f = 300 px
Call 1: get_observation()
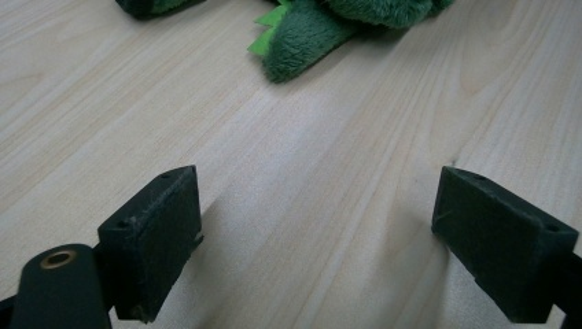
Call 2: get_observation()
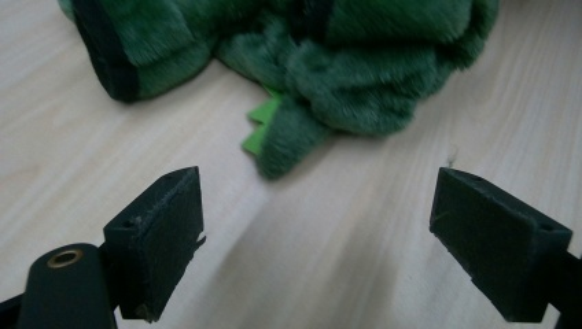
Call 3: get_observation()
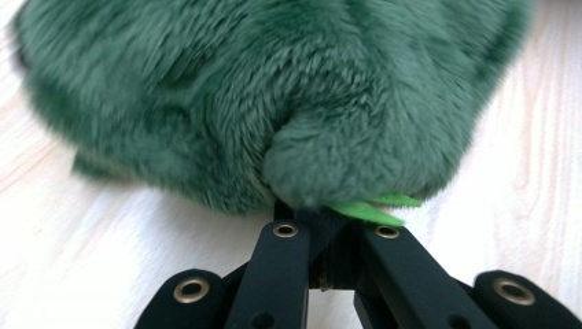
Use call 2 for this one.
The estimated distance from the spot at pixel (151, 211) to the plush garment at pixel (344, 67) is 94 mm.
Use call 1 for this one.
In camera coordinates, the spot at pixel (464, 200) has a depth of 75 mm.
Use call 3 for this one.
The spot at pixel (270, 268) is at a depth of 61 mm.
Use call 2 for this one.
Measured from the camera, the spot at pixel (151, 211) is 63 mm away.
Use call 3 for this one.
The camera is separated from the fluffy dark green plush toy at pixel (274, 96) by 74 mm.
